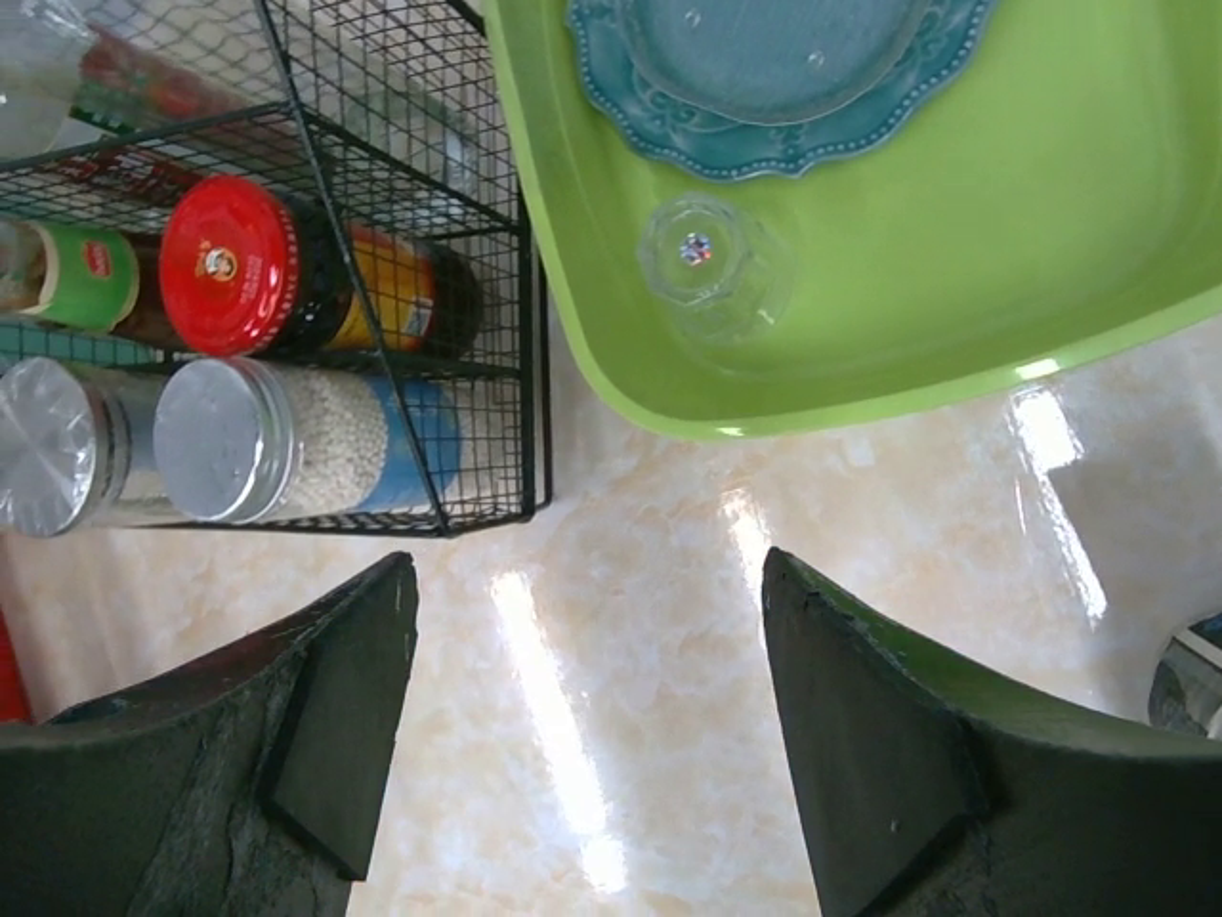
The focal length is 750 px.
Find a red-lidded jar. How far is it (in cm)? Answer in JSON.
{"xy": [252, 266], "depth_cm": 26.5}
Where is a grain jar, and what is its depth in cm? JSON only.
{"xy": [79, 467], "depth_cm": 27.0}
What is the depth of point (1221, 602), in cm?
30.8
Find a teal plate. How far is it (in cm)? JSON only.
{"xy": [715, 148], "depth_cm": 35.2}
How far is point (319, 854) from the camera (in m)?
0.095
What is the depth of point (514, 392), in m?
0.385
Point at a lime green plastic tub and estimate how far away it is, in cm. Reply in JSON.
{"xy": [1033, 230], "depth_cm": 32.2}
